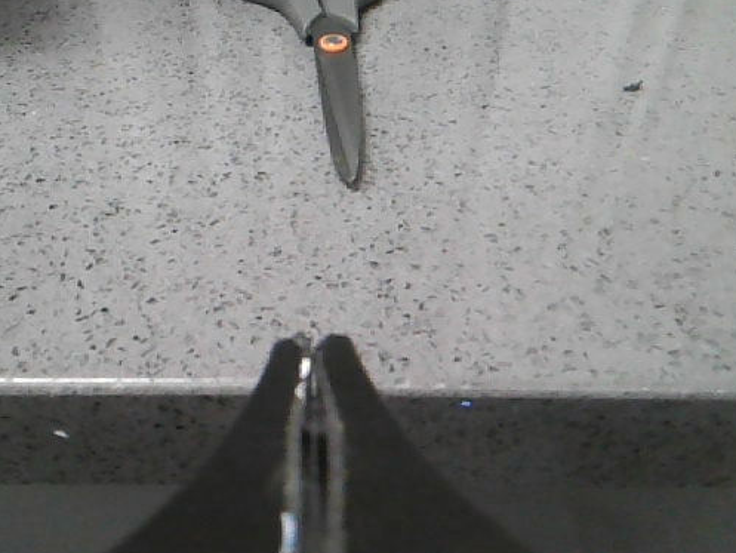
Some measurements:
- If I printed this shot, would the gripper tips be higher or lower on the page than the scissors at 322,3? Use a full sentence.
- The gripper tips are lower in the shot.
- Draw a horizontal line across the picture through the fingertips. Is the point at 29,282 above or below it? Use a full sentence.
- In the picture, the point at 29,282 is above the fingertips.
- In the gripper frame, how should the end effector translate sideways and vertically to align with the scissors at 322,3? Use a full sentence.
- To center the scissors at 322,3 on the tool axis, the gripper moves 0.7 cm to the right and 3.7 cm up.
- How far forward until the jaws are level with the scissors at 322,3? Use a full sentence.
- Depth-wise, along the approach, the scissors at 322,3 lies in front of the fingers by 22.2 cm.
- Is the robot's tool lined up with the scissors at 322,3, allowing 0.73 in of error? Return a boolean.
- False
